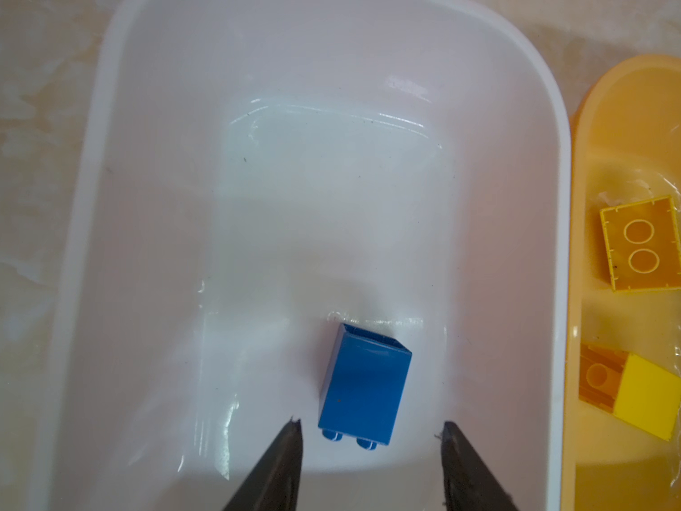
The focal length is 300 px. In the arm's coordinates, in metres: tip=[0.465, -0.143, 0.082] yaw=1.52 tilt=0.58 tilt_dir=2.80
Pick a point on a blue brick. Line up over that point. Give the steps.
Blue brick: pixel (364, 383)
Where the gripper would land: (354, 400)
Gap right in the image ≈ 0.005 m
Gap up in the image ≈ 0.006 m
Image right, in the arm's axes = (cos(yaw), sin(yaw)) = (cos(1.52), sin(1.52)) = (0.051, 0.999)
Image up, in the arm's axes = (-sin(yaw), cos(yaw)) = (-0.999, 0.051)
Move = gap right · image right + gap up · image up = 0.005 · (0.051, 0.999) + 0.006 · (-0.999, 0.051) = (-0.006, 0.005) m
New position = tip + move = (0.465, -0.143) + (-0.006, 0.005) = (0.459, -0.138) m
Length of the move = √((-0.006)² + 0.005²) = 0.008 m
Lined up before the move (within 0.02 m)? 0.008 < 0.02, so yes
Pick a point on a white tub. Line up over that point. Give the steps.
White tub: pixel (156, 234)
Where the gripper would land: (354, 400)
Gap right in the image ≈ -0.077 m
Gap up in the image ≈ 0.063 m
Image right, in the arm's axes = (cos(yaw), sin(yaw)) = (cos(1.52), sin(1.52)) = (0.051, 0.999)
Image up, in the arm's axes = (-sin(yaw), cos(yaw)) = (-0.999, 0.051)
Move = gap right · image right + gap up · image up = -0.077 · (0.051, 0.999) + 0.063 · (-0.999, 0.051) = (-0.067, -0.074) m
New position = tip + move = (0.465, -0.143) + (-0.067, -0.074) = (0.398, -0.217) m
Length of the move = √((-0.067)² + (-0.074)²) = 0.100 m
Lined up before the move (within 0.02 m)? 0.100 ≥ 0.02, so no
